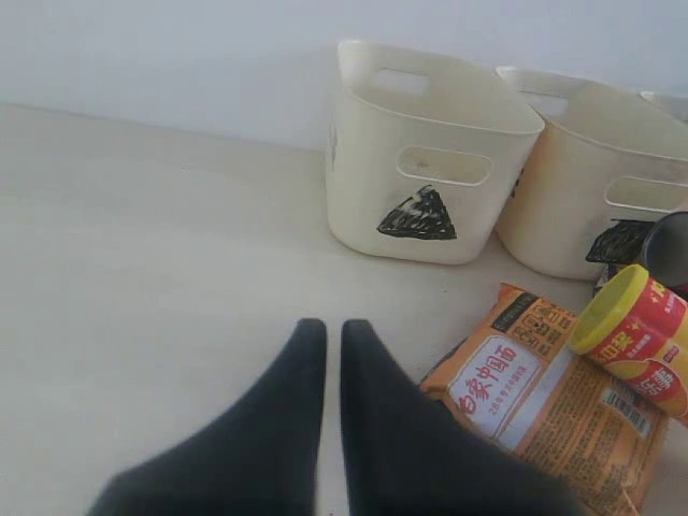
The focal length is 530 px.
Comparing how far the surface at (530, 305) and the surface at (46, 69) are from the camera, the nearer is the surface at (530, 305).
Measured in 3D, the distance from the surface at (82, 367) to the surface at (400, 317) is 22.9cm.
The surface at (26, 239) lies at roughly 42.3cm from the camera.
